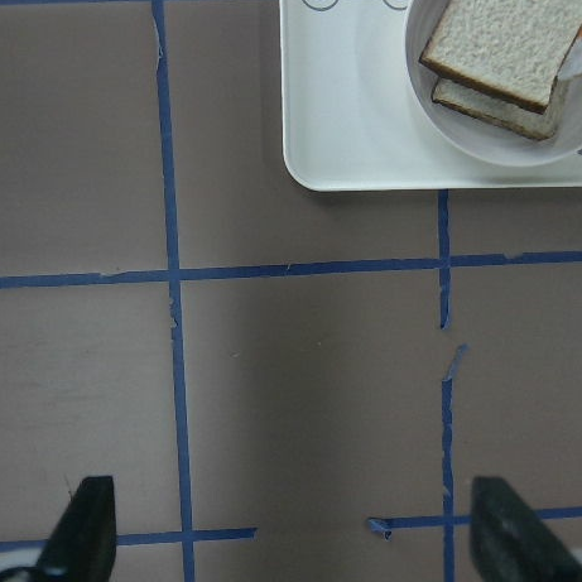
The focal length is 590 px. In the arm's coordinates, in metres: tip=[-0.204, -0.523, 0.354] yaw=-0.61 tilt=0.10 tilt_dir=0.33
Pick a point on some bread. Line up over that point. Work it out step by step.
Bread: pixel (501, 39)
Going straight down, the gripper lands at: (237, 333)
Offset right in the picture ≈ 0.217 m
Offset up in the picture ≈ 0.237 m
Picture right, in the arm's axes = (cos(yaw), sin(yaw)) = (cos(-0.61), sin(-0.61)) = (0.820, -0.573)
Picture up, in the arm's axes = (-sin(yaw), cos(yaw)) = (0.573, 0.820)
Move = offset right × picture right + offset up × picture up = 0.217 × (0.820, -0.573) + 0.237 × (0.573, 0.820) = (0.314, 0.070) m
Target = tip + move = (-0.204, -0.523) + (0.314, 0.070) = (0.110, -0.453) m
Length of the move = √(0.314² + 0.070²) = 0.322 m
Lined up before moving (within 0.02 m)? 0.322 ≥ 0.02, so no
